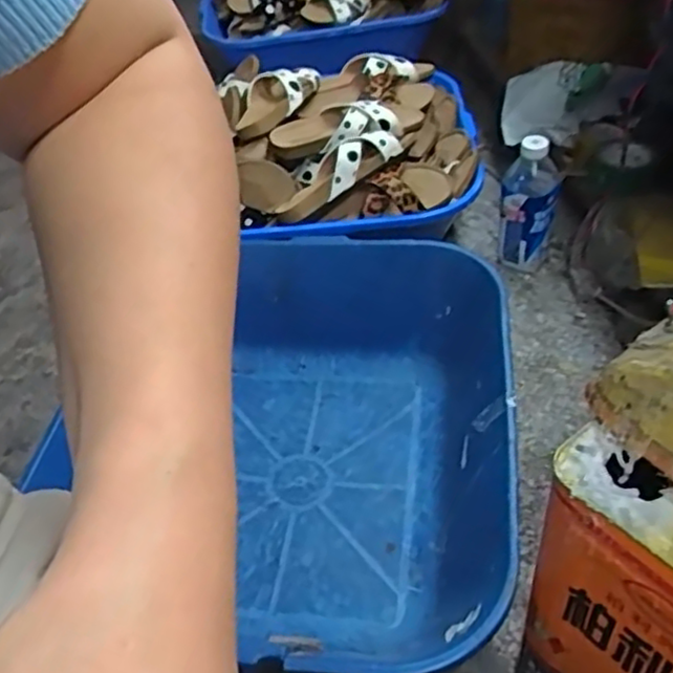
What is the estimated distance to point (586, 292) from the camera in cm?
114.8

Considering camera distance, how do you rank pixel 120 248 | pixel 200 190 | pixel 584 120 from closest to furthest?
pixel 120 248, pixel 200 190, pixel 584 120

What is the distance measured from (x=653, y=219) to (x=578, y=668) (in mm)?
716

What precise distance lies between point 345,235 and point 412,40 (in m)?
0.868

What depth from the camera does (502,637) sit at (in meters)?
0.791

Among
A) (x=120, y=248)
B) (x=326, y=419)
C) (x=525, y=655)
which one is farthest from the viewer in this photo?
(x=326, y=419)

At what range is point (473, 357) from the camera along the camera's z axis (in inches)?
39.27

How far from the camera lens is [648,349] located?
52.0 cm

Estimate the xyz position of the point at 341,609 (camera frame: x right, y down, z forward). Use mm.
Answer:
(5, 310, 819)

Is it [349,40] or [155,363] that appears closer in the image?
[155,363]

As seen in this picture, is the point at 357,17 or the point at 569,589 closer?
the point at 569,589

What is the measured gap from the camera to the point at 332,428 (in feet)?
3.357

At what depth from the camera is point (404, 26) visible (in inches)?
65.04

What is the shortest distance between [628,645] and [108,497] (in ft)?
1.687

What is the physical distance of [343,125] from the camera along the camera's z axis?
1167mm

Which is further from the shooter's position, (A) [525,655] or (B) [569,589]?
(A) [525,655]

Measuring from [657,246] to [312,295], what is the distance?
514 millimetres

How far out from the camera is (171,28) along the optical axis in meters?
0.284

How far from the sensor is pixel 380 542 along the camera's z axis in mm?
886

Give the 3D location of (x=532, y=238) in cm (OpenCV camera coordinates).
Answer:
(31.9, -16.0, 117.4)

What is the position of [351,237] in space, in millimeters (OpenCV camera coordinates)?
(22, -147, 1066)

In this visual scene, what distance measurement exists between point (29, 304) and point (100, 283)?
1.176 metres

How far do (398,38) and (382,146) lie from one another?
27.59 inches
